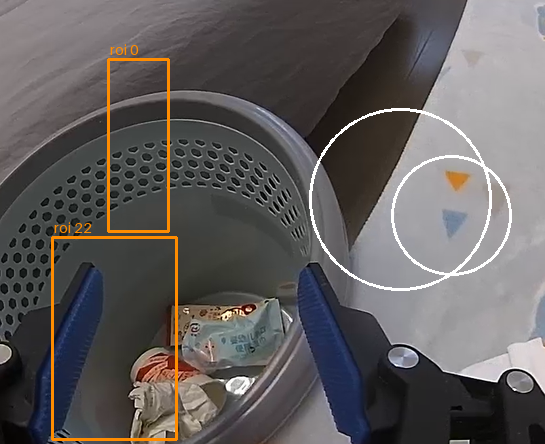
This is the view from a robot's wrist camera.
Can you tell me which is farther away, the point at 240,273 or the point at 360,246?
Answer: the point at 240,273
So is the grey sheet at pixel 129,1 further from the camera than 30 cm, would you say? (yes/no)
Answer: yes
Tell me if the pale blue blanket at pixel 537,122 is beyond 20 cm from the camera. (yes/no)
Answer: yes
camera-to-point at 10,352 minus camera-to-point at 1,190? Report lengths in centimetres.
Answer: about -19.9 cm
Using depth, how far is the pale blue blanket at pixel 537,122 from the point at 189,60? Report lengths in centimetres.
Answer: about 32.3 cm
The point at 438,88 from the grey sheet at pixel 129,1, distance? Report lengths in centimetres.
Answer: about 33.8 cm
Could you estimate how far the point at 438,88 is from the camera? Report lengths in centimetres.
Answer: about 27.3 cm
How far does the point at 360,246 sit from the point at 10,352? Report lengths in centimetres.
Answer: about 17.7 cm
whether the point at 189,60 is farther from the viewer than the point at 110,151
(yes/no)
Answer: yes
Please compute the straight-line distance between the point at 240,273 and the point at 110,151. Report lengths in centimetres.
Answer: about 19.4 cm
